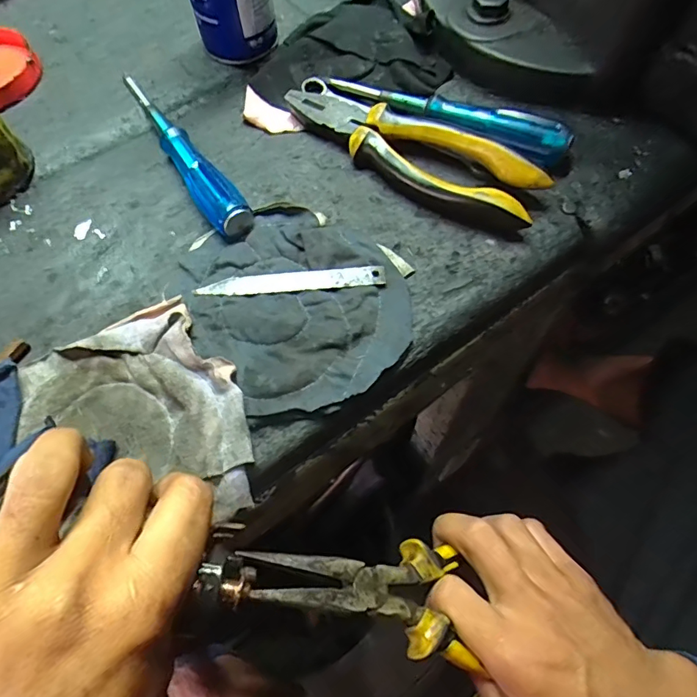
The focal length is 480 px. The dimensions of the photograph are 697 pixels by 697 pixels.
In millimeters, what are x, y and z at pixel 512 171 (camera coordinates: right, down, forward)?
(108, -116, 313)

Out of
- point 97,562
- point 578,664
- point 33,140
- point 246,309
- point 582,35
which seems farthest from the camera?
point 33,140

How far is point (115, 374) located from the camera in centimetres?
28.5

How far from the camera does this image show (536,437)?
3.840 feet

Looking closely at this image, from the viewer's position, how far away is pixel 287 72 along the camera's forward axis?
390 mm

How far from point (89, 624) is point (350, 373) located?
0.168 m

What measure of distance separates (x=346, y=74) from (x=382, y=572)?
35.8 centimetres

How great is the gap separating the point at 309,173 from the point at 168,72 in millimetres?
169

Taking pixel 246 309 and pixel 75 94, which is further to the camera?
pixel 75 94

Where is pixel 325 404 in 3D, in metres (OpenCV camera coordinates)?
(-0.013, 0.032, 0.267)

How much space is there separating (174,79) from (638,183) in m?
0.375

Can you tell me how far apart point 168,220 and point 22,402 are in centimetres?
15.2

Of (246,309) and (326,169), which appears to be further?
(326,169)

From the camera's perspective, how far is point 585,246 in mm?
327

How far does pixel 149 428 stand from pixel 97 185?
8.06 inches

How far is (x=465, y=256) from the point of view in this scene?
1.035ft

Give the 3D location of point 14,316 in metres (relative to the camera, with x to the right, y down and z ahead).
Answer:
(-0.220, -0.021, 0.313)

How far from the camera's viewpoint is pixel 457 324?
0.300m

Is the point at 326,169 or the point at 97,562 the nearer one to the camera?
the point at 97,562

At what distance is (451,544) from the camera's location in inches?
10.85

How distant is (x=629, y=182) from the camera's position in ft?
1.106

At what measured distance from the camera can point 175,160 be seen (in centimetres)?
34.8

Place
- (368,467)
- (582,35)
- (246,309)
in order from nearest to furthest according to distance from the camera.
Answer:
(246,309) → (582,35) → (368,467)
